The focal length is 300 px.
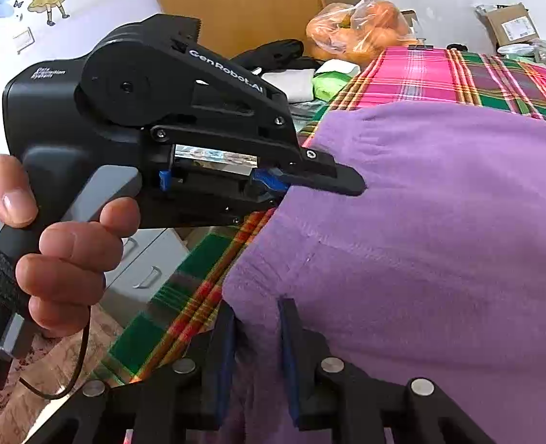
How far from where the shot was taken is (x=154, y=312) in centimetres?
16.6

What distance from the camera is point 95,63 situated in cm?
8.1

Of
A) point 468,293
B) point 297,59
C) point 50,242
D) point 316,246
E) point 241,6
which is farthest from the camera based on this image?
point 241,6

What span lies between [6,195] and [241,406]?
4.91 inches

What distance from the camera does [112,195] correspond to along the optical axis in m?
0.099

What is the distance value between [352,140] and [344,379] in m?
0.184

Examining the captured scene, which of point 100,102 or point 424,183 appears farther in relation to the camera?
point 424,183

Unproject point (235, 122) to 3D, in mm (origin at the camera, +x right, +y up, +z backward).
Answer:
(-15, 40, -115)

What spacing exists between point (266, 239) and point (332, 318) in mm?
54

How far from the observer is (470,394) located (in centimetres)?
8.5

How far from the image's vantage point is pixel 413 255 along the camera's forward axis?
0.136m

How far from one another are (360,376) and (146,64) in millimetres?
120

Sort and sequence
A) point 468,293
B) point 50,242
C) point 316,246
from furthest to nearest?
point 316,246
point 468,293
point 50,242

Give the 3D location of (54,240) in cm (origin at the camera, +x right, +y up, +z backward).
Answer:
(-7.4, -0.6, -8.0)

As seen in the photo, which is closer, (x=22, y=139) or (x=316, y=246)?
(x=22, y=139)

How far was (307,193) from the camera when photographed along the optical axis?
0.558 feet

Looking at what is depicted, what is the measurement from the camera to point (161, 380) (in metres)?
0.066

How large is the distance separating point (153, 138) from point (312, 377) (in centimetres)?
10.4

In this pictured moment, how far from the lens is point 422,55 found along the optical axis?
0.389 m

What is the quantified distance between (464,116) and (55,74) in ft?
0.896

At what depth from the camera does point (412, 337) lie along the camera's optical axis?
0.109m

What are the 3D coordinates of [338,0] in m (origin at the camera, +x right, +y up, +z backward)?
(0.237, 0.768, -0.802)
